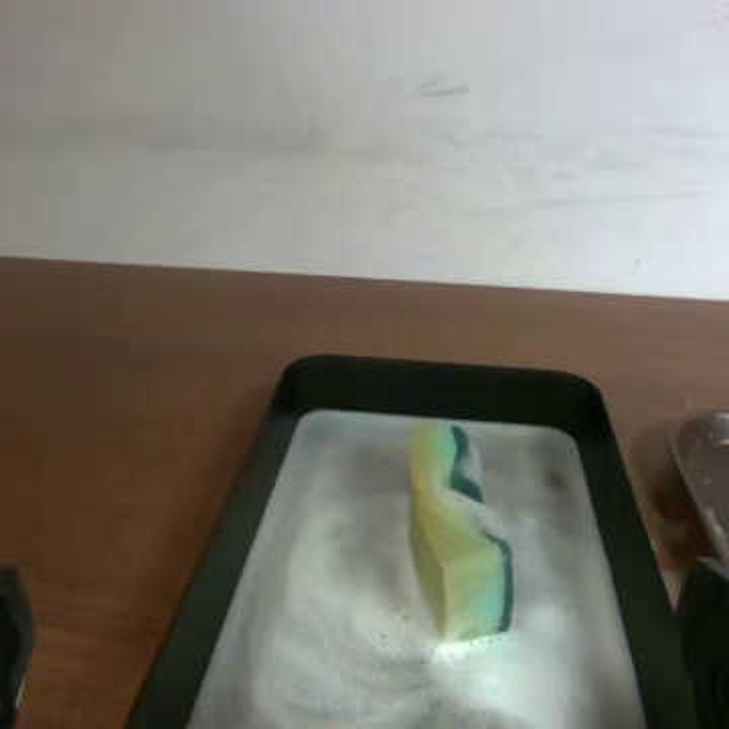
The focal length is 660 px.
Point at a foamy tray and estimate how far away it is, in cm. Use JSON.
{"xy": [300, 646], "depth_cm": 27.5}
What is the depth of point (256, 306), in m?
0.577
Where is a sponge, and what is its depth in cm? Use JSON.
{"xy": [462, 553], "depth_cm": 25.8}
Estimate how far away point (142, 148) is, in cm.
59.9
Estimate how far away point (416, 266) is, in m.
0.618
